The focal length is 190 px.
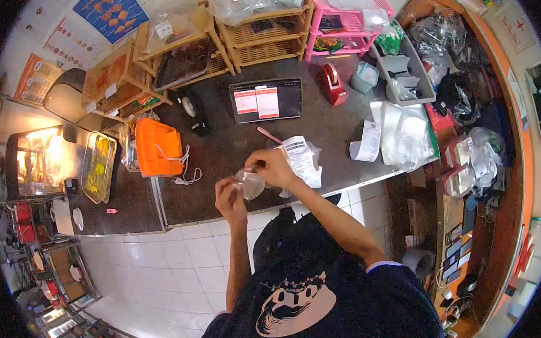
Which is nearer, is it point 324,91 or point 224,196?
point 224,196

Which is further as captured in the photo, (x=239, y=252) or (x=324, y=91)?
(x=324, y=91)

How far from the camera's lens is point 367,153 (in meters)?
0.642

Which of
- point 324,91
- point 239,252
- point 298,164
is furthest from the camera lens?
point 324,91

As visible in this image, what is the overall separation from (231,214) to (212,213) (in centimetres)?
31.3

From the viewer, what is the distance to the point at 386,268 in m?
0.294

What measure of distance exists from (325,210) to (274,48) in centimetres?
69.6

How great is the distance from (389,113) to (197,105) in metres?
0.824

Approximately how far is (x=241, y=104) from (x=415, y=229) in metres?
1.662

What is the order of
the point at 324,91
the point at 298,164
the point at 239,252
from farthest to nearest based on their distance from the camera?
the point at 324,91 → the point at 298,164 → the point at 239,252

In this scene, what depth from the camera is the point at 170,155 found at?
60.5 centimetres

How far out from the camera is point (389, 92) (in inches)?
25.58

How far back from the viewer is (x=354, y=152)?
0.668 metres

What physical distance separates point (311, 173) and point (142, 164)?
21.70 inches

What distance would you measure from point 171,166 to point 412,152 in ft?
3.227

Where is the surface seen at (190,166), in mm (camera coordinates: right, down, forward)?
(-329, -7, 734)

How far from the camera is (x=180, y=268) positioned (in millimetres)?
1548

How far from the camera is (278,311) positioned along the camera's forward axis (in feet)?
0.746

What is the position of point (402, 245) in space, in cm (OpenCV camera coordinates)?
(116.4, 69.6, 129.6)

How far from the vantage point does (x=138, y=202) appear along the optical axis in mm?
725

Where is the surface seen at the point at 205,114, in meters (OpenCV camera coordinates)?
(-0.270, -0.225, 0.737)

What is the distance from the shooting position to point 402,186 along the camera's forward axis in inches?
50.33
